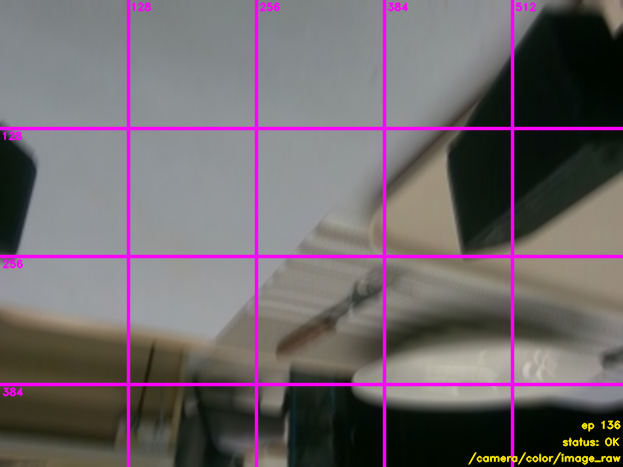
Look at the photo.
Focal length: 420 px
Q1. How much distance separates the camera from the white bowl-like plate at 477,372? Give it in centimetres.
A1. 46.7

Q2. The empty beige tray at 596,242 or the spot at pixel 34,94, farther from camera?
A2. empty beige tray at 596,242

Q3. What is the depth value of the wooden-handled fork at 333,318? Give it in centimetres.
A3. 36.8

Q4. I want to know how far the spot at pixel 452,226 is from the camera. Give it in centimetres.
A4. 25.4

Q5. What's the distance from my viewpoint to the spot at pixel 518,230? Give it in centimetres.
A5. 7.6

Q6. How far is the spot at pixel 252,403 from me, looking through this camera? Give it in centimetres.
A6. 403.5

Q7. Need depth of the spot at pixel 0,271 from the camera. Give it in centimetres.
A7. 29.8

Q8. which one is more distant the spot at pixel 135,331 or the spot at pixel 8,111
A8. spot at pixel 135,331

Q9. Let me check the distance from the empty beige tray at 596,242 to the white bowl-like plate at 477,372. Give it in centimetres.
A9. 24.6

